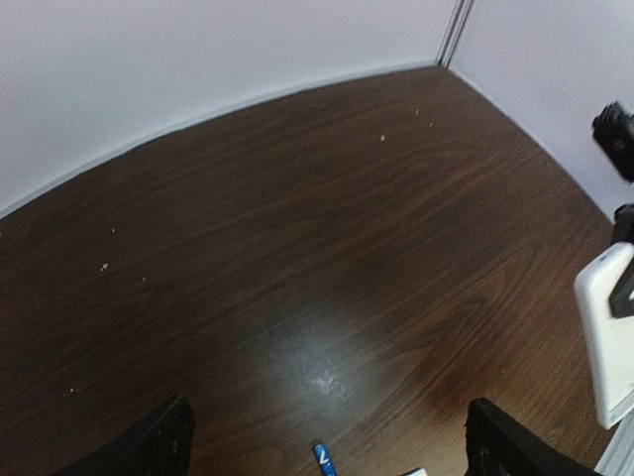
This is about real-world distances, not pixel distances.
Q: Can you measure the spot at pixel (367, 448) to the spot at pixel (368, 391)?
A: 5.5 cm
Q: When you look at this photo, can you tell me which of the two, the spot at pixel (399, 122) or the spot at pixel (529, 270), is positioned farther away from the camera that took it?
A: the spot at pixel (399, 122)
Q: What's the camera depth reading for the spot at pixel (326, 62)?
A: 56.0 cm
Q: Camera distance of the spot at pixel (247, 395)?
A: 27.6 cm
Q: which of the spot at pixel (477, 279) and the spot at pixel (368, 391) does the camera see from farther away
A: the spot at pixel (477, 279)
